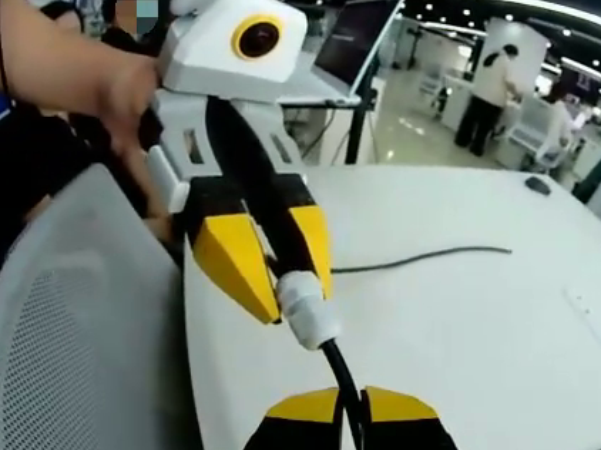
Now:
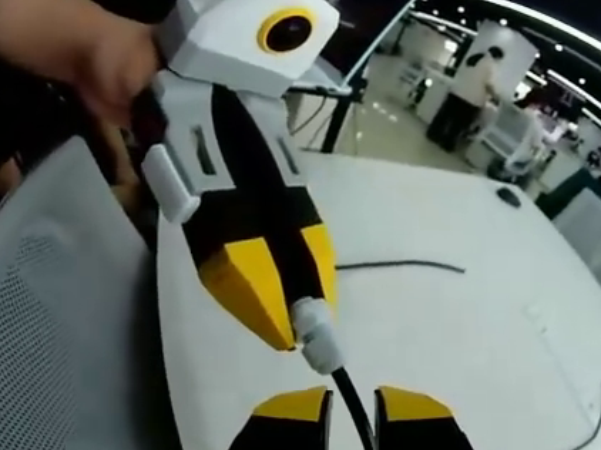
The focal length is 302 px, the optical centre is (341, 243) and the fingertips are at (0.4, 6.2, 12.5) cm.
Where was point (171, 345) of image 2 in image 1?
[198, 359]
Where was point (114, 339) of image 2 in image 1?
[147, 360]
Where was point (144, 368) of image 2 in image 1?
[175, 388]
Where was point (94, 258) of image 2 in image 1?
[123, 277]
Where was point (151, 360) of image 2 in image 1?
[180, 375]
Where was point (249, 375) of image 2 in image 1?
[273, 381]
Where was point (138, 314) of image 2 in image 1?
[171, 333]
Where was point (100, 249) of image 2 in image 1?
[128, 268]
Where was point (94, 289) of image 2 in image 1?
[124, 304]
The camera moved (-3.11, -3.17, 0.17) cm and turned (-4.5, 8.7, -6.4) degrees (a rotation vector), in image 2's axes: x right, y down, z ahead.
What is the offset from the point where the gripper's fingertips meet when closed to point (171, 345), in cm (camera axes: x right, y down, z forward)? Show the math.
Same point in image 1: (198, 359)
Lens distortion: too large to triangulate
Estimated depth ≈ 25.0 cm
Right of the camera ≈ -16.6 cm
Down from the camera ≈ 10.0 cm
From the fingertips = (right, down, depth) − fingertips = (-16.6, 10.0, 25.0) − (0.4, 6.2, 12.5) = (-17.0, 3.8, 12.5) cm
Is that point where the fingertips would close? no
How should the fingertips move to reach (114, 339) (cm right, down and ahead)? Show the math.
Same point in image 1: (147, 360)
Lens distortion: too large to triangulate
Estimated depth ≈ 21.7 cm
Right of the camera ≈ -21.6 cm
Down from the camera ≈ 9.1 cm
From the fingertips = (right, down, depth) − fingertips = (-21.6, 9.1, 21.7) − (0.4, 6.2, 12.5) = (-22.0, 2.9, 9.2) cm
Is that point where the fingertips would close? no
